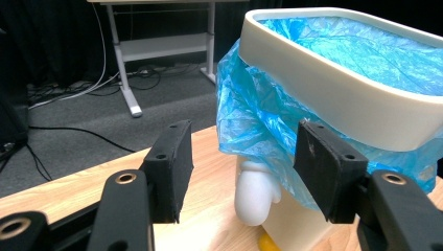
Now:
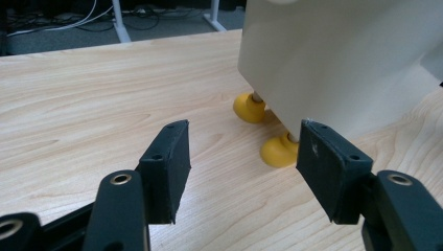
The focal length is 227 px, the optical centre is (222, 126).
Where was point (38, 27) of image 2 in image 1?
[54, 98]
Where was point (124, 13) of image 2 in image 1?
[129, 75]
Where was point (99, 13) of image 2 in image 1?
[108, 78]
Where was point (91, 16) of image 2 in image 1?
[100, 82]
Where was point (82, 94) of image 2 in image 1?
hidden
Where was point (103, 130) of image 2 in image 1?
hidden
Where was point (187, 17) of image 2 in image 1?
[185, 72]
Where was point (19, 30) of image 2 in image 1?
[38, 103]
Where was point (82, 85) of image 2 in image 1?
hidden
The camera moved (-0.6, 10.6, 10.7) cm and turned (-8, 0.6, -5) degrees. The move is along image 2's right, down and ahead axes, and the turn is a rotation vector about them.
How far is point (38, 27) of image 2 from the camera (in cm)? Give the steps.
Same point in image 1: (54, 98)
Lens distortion: small
Without the rotation = (54, 98) rotated by (8, -0.6, 5) degrees = (49, 49)
Parallax in y = 49 - 27 = 22 px
Pixels from centre = 49 - 126 = -77 px
Depth = (focal length · move down - pixels from centre · move ahead) / parallax = (227 · 10.6 - (-77) · 10.7) / 22 = (2406.2 - (-823.9)) / 22 = 3230.1 / 22 = 146.8 cm
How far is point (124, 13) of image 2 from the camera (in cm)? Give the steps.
Same point in image 1: (129, 75)
Lens distortion: small
Without the rotation = (129, 75) rotated by (8, -0.6, 5) degrees = (128, 32)
Parallax in y = 32 - 13 = 19 px
Pixels from centre = 32 - 126 = -94 px
Depth = (focal length · move down - pixels from centre · move ahead) / parallax = (227 · 10.6 - (-94) · 10.7) / 19 = (2406.2 - (-1005.8)) / 19 = 3412 / 19 = 179.6 cm
